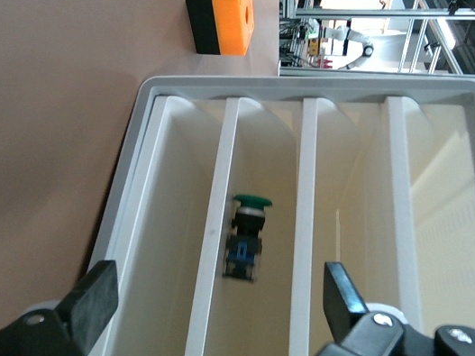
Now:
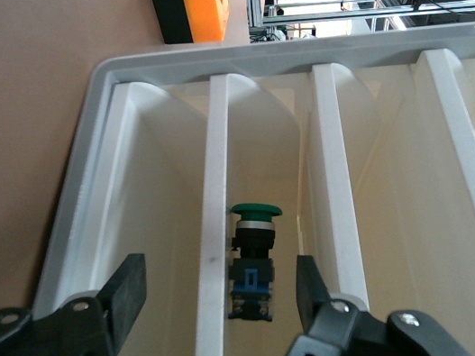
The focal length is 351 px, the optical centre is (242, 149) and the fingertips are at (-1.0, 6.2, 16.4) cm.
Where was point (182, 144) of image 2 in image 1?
[203, 143]
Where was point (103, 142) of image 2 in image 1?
[145, 140]
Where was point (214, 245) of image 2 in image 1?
[215, 223]
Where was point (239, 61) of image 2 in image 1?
[249, 89]
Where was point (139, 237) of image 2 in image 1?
[165, 210]
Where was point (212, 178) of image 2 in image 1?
[219, 175]
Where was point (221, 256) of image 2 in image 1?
[218, 231]
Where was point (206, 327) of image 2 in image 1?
[203, 280]
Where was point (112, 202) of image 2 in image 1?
[148, 184]
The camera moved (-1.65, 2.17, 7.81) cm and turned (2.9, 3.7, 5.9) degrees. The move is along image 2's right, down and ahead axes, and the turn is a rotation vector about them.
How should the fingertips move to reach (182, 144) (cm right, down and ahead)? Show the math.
Same point in image 1: (203, 143)
Lens distortion: small
With the camera's turn undone = (203, 143) rotated by (-2.9, -3.7, -5.9) degrees = (180, 166)
Disparity in y = 166 − 144 = 22 px
Pixels from centre = 166 − 149 = 17 px
Depth = (focal length × move down − pixels from centre × move ahead) ÷ disparity = (351 × 2.17 − 17 × 7.81) ÷ 22 = (761.67 − 132.77) ÷ 22 = 628.9 ÷ 22 = 28.6 cm
Right of the camera = (x − centre x) × depth ÷ focal length = (182 − 242) × 28.6 ÷ 351 = -4.9 cm
Down from the camera = (y − centre y) × depth ÷ focal length = (144 − 149) × 28.6 ÷ 351 = -0.4 cm
From the fingertips = (right, down, depth) − fingertips = (-4.9, -0.4, 28.6) − (-1.0, 6.2, 16.4) = (-3.9, -6.6, 12.2) cm
Would closing now pinch that exact spot? no
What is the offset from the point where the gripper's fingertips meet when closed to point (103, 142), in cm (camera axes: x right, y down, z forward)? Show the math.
Same point in image 1: (145, 140)
Lens distortion: small
With the camera's turn undone = (145, 140) rotated by (-2.9, -3.7, -5.9) degrees = (121, 169)
Disparity in y = 169 − 142 = 27 px
Pixels from centre = 169 − 149 = 20 px
Depth = (focal length × move down − pixels from centre × move ahead) ÷ disparity = (351 × 2.17 − 20 × 7.81) ÷ 27 = (761.67 − 156.2) ÷ 27 = 605.47 ÷ 27 = 22.4 cm
Right of the camera = (x − centre x) × depth ÷ focal length = (103 − 242) × 22.4 ÷ 351 = -8.9 cm
Down from the camera = (y − centre y) × depth ÷ focal length = (142 − 149) × 22.4 ÷ 351 = -0.4 cm
From the fingertips = (right, down, depth) − fingertips = (-8.9, -0.4, 22.4) − (-1.0, 6.2, 16.4) = (-7.9, -6.6, 6.0) cm
Would closing now pinch that exact spot? no
